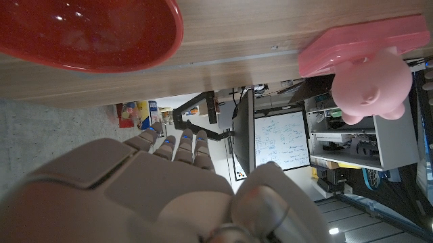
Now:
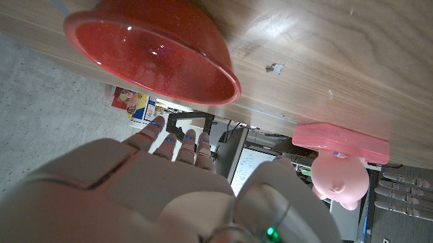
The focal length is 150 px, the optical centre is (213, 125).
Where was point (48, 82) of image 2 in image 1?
[48, 126]
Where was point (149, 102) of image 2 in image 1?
[151, 110]
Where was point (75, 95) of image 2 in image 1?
[80, 129]
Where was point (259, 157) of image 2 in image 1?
[282, 120]
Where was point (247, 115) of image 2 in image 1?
[244, 71]
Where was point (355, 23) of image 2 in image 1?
out of view
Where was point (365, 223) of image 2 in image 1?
[423, 138]
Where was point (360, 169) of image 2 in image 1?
[393, 61]
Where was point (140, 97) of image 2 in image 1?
[141, 108]
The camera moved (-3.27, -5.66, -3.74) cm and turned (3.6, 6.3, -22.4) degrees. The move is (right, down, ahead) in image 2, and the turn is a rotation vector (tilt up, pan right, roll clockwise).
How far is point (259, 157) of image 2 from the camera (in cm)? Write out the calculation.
Match in image 1: (282, 120)
Lens distortion: small
With the camera's turn undone = (282, 120) rotated by (-3.6, -6.3, 22.4) degrees = (259, 152)
Parallax in y = 152 - 157 = -5 px, too small to triangulate
Depth by eye ~ 247.2 cm
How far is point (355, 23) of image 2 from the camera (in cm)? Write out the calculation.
Match in image 1: out of view, so can't triangulate
Depth by eye ~ 11.2 cm
